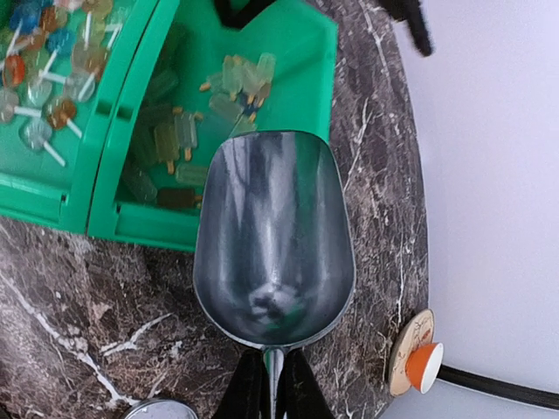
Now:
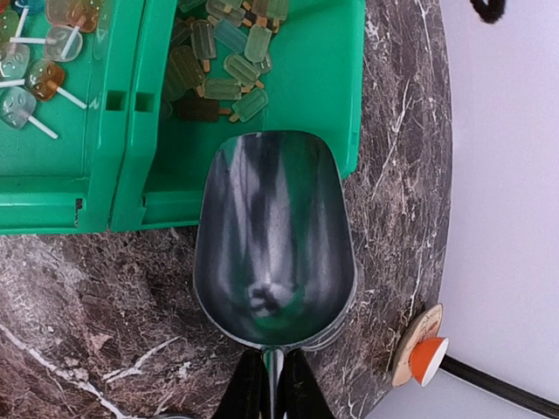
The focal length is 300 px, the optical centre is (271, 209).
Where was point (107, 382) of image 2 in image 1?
[105, 355]
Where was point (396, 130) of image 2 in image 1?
[358, 141]
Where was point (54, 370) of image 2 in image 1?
[57, 338]
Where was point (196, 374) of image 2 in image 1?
[187, 355]
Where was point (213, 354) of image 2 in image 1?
[203, 336]
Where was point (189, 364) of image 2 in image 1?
[180, 344]
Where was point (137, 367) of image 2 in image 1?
[133, 342]
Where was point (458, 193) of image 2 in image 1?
[432, 202]
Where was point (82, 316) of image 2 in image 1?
[87, 284]
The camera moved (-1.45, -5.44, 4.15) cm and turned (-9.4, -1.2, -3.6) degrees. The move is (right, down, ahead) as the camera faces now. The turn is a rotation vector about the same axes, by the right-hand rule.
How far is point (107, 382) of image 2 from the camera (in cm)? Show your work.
Same point in image 1: (105, 355)
Lens distortion: too large to triangulate
Depth ≈ 17.8 cm
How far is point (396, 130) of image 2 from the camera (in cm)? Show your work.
Same point in image 1: (358, 141)
Lens distortion: too large to triangulate
Depth ≈ 33.4 cm
